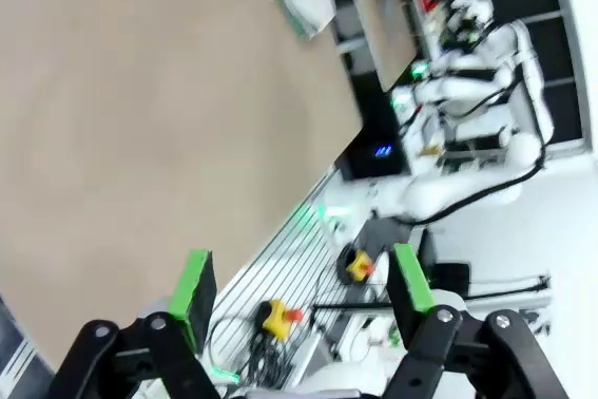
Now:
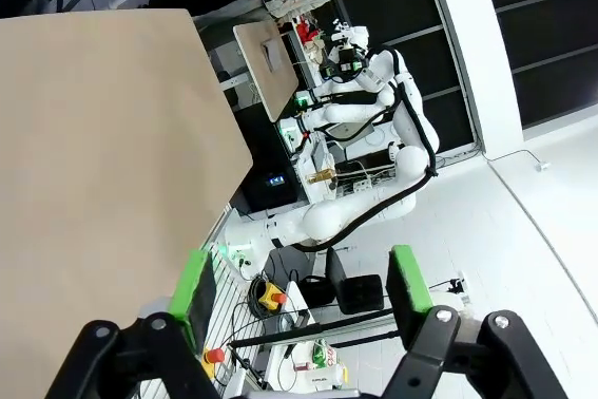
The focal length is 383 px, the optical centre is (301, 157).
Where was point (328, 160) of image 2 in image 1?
[438, 137]
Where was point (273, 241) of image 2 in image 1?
[371, 210]
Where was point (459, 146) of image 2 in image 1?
[567, 140]
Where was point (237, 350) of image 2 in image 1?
[316, 315]
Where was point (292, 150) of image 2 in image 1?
[402, 122]
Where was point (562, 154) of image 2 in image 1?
out of view
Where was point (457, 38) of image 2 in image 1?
[575, 27]
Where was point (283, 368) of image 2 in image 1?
[357, 341]
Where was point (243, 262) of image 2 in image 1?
[337, 227]
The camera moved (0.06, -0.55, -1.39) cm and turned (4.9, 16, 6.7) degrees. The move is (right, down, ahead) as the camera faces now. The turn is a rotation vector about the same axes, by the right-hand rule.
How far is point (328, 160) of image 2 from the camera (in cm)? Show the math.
Match in image 1: (438, 137)
Lens distortion: small
With the camera's turn undone = (438, 137) rotated by (-4.9, -16, -6.7) degrees = (324, 161)
Shift in x = 324 - 328 = -4 px, too small to triangulate
Depth ~ 282.1 cm
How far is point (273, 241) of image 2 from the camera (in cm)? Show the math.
Match in image 1: (371, 210)
Lens distortion: small
With the camera's turn undone = (371, 210) rotated by (-4.9, -16, -6.7) degrees = (271, 241)
Shift in x = 271 - 273 = -2 px, too small to triangulate
Depth ~ 122.4 cm
